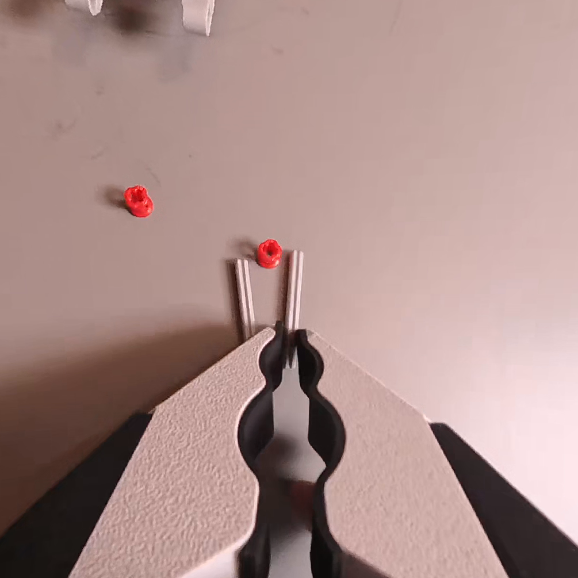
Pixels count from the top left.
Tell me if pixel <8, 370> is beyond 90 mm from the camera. yes
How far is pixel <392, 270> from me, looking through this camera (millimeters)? 165 mm from the camera.
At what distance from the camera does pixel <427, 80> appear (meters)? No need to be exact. 0.18 m from the camera.
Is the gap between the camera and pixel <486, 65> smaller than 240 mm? yes
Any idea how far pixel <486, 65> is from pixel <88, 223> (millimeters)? Close to 153 mm.
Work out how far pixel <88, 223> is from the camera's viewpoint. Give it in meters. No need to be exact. Approximately 0.16 m.
